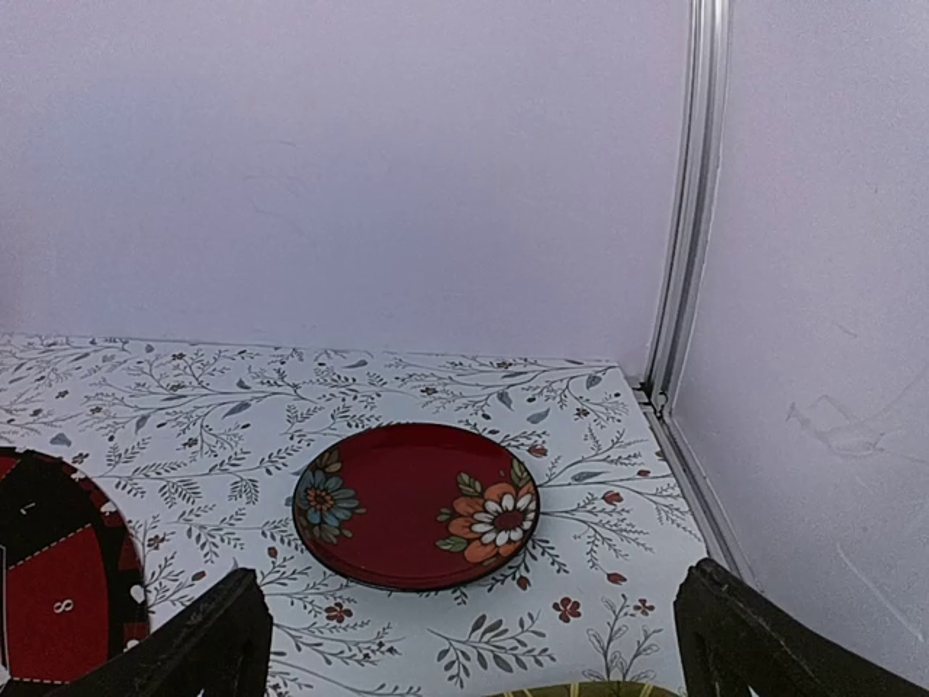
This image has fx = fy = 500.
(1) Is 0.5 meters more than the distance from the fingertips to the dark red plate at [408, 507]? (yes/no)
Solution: yes
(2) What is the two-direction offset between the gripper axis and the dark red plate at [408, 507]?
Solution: left 0.039 meters and down 0.141 meters
